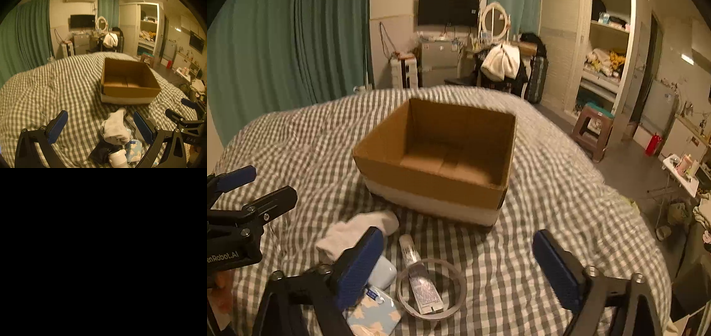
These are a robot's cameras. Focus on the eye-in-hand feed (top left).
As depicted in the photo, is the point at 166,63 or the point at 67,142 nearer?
the point at 67,142

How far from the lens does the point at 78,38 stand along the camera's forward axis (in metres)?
1.625

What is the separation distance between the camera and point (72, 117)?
0.792ft

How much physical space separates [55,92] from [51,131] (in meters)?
0.308

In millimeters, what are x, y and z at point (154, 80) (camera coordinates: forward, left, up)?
(277, -225, 34)

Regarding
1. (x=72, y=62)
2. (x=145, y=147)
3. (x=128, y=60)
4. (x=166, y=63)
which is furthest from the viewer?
(x=166, y=63)

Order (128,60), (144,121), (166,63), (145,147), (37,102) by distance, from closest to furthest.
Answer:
1. (144,121)
2. (145,147)
3. (37,102)
4. (128,60)
5. (166,63)

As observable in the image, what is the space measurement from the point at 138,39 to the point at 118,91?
8.742ft

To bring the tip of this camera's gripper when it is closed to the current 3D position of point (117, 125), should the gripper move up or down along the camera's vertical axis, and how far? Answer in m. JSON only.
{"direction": "down", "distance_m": 0.062}

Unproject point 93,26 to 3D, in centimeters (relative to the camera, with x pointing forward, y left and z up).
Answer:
(187.3, 20.1, 187.6)

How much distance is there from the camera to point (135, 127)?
23.9 cm

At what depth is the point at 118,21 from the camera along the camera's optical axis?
207.3 cm

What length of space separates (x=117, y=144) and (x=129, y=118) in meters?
0.110

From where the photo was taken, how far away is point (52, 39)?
1.550 meters

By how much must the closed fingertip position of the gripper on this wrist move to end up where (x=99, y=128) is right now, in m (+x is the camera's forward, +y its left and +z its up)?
(0.095, 0.003, -0.090)

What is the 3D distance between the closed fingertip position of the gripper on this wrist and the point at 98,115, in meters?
0.150

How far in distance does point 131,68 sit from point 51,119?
0.425m

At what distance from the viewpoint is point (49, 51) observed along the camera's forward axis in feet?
5.667

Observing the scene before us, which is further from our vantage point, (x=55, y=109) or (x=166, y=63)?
(x=166, y=63)

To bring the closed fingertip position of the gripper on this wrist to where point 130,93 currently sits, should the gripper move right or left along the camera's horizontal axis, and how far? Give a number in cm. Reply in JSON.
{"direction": "right", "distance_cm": 9.5}

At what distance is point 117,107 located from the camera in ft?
0.997

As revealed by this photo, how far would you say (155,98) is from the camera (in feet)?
1.116

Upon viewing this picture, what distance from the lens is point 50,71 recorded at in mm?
437

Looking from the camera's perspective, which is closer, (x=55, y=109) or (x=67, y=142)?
(x=67, y=142)

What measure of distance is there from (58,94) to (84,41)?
6.291 feet

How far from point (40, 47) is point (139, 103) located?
2.404 m

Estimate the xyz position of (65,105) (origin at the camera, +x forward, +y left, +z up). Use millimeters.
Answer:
(282, 135, -66)
